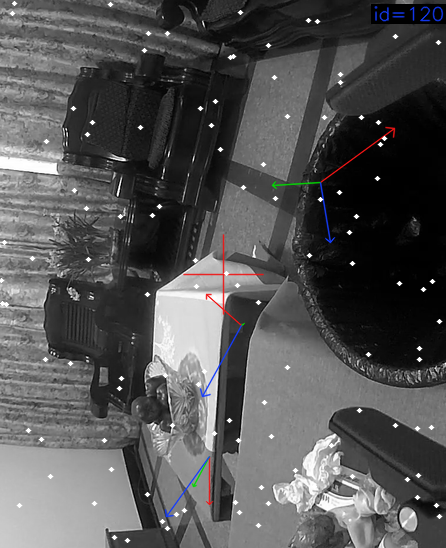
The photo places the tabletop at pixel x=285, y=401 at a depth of 0.5 meters.
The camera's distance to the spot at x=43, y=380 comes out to 3.1 meters.
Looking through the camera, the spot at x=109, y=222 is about 2.7 meters away.
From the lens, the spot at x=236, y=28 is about 1.3 meters away.
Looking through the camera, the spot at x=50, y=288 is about 2.7 meters away.
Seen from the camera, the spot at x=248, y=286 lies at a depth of 0.8 meters.
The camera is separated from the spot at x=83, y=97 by 2.2 meters.
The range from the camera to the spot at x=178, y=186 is 2.0 meters.
